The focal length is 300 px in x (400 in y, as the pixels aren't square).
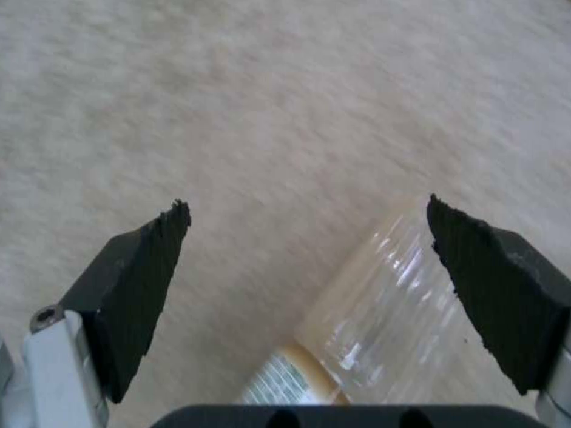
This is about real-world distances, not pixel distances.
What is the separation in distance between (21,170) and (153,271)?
0.387 feet

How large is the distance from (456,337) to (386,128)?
101 millimetres

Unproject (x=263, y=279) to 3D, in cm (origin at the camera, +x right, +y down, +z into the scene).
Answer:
(-1.2, 2.5, 15.2)

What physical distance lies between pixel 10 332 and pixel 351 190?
0.571ft

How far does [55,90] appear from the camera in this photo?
0.560 ft

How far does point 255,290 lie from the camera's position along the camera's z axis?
150 millimetres

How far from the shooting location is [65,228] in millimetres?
147

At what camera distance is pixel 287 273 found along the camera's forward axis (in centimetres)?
15.5

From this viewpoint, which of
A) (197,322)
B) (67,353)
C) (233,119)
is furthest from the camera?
(233,119)

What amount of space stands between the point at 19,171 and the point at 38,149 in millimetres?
12

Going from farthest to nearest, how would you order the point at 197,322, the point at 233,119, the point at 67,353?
the point at 233,119 > the point at 197,322 > the point at 67,353

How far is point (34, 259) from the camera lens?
14.1 cm

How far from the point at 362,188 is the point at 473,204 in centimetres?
7.1

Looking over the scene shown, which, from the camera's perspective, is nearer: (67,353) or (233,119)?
(67,353)

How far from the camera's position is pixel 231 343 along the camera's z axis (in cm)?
14.1

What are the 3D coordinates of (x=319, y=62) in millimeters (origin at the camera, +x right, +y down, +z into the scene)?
(23, -78, 201)

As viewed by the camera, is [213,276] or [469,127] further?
[469,127]

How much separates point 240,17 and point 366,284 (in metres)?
0.158

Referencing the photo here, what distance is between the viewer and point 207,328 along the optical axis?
0.464 feet

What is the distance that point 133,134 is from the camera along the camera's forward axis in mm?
169

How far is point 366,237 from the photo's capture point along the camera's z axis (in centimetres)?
16.7

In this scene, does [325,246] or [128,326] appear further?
[325,246]

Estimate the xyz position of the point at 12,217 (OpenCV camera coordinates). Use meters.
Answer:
(-0.135, 0.001, 0.146)
